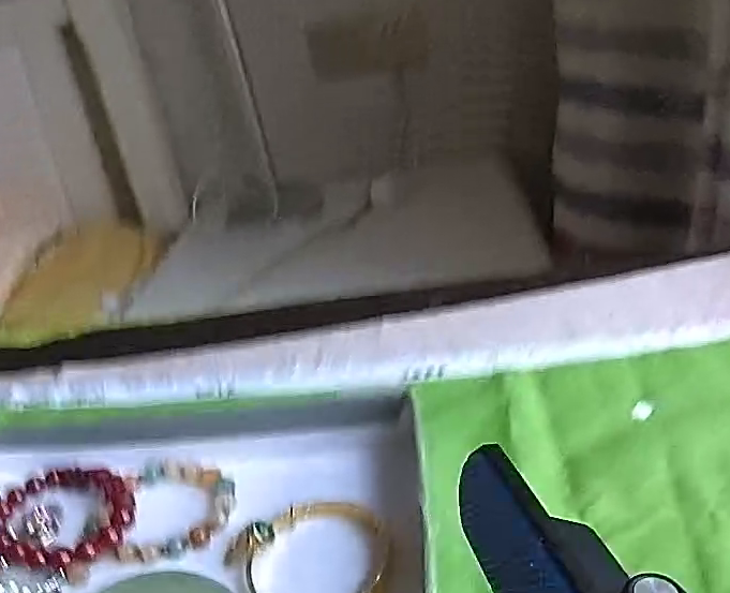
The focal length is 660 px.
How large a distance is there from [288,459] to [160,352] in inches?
5.89

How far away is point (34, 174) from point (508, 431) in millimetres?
1012

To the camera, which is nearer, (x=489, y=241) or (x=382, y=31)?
(x=489, y=241)

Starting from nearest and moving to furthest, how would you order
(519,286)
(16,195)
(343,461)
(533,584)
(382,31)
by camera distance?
(533,584) → (343,461) → (519,286) → (382,31) → (16,195)

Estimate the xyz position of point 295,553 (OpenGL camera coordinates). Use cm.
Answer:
(-2.5, -10.4, -25.2)

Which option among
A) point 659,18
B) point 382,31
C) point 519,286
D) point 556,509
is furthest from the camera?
point 382,31

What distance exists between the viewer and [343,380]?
355 mm

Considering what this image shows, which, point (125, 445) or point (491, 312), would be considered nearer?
point (125, 445)

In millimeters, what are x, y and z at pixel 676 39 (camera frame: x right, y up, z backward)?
(335, 256, -594)

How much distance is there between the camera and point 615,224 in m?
0.695

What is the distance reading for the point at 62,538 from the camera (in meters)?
0.269

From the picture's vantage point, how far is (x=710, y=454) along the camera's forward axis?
0.848ft

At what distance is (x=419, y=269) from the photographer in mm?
748

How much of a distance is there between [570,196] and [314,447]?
537 millimetres

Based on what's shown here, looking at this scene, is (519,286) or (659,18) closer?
(519,286)

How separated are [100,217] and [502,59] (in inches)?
28.36

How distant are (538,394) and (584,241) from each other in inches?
17.96

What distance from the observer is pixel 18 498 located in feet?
0.938

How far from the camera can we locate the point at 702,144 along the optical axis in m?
0.487

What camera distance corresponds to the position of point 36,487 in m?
0.294

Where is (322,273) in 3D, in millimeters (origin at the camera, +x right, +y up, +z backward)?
(-50, 26, -776)

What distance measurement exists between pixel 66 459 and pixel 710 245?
0.503 meters

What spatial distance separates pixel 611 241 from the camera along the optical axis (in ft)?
2.311
